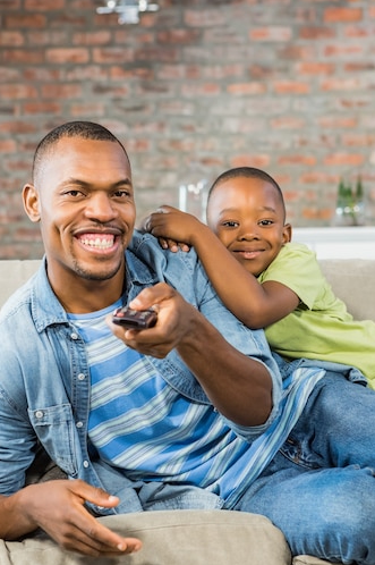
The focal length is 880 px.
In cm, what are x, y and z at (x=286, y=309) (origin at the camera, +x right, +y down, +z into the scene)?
(21, 6, 189)

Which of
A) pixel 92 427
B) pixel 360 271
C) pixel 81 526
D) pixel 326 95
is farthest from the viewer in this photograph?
pixel 326 95

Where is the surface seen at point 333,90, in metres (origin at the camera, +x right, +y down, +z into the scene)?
(0.76, -1.00, 4.59)

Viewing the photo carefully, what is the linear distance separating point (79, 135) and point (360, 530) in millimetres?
893

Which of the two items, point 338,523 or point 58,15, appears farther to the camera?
point 58,15

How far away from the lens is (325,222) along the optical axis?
466cm

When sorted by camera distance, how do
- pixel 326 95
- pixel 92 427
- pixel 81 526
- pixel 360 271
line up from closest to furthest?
pixel 81 526 < pixel 92 427 < pixel 360 271 < pixel 326 95

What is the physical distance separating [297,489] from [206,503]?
20 cm

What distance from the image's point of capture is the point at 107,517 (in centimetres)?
159

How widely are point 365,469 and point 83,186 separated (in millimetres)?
746

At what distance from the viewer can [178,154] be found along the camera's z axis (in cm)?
470

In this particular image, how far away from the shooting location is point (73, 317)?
1.73 metres

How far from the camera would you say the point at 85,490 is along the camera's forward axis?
146 centimetres

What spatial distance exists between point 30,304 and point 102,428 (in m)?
0.28

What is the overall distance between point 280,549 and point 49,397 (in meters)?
0.51

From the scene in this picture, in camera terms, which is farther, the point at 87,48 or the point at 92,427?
the point at 87,48

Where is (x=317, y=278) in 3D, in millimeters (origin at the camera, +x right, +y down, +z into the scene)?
(302, -9, 2035)

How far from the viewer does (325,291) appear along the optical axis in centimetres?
214

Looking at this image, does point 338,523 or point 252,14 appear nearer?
point 338,523

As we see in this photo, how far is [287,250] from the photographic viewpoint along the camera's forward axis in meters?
2.08

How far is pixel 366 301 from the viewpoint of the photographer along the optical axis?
7.66ft

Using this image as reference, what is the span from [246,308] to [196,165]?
2988 mm

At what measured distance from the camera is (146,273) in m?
1.81
